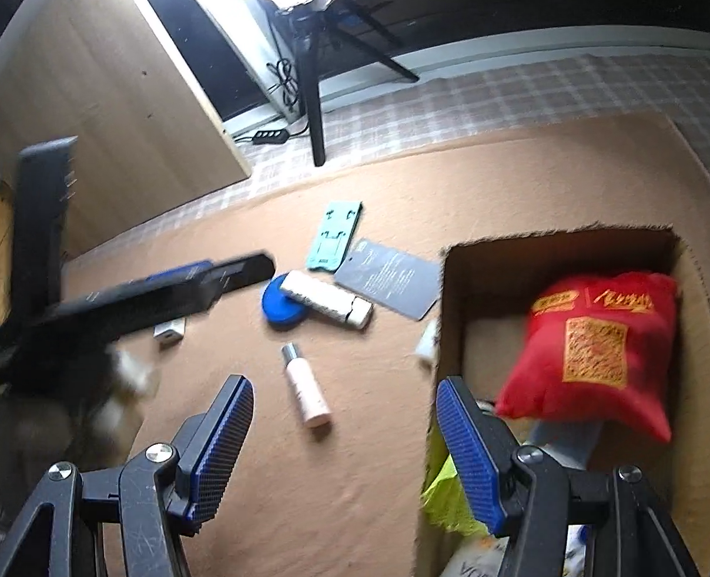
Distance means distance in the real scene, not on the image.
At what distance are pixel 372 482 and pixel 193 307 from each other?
18.7 cm

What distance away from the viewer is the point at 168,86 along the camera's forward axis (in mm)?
380

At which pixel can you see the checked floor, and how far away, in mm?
[546,86], 376 mm

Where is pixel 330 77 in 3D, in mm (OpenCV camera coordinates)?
(-38, -340, 510)

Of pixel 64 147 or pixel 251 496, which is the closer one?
pixel 64 147

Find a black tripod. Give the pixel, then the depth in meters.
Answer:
(315, 74), 0.379 meters

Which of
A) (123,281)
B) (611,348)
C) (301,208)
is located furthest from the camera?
(123,281)

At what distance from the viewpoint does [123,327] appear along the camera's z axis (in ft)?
0.416

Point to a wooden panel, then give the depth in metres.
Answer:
(107, 74), 0.354 metres

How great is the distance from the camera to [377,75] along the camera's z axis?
0.490 m

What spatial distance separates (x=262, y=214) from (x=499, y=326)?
1.021ft

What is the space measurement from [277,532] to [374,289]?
22.7cm

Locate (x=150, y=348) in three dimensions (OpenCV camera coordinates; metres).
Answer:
(-0.258, 0.076, 0.401)

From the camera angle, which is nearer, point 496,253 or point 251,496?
point 496,253

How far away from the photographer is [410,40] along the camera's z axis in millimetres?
469

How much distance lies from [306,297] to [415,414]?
0.454 feet

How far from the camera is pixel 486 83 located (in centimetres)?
41.8

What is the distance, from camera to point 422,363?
0.273m

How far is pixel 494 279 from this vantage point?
0.246m

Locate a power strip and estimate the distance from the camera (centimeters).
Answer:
(265, 136), 52.3 centimeters

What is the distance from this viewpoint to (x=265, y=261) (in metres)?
0.197
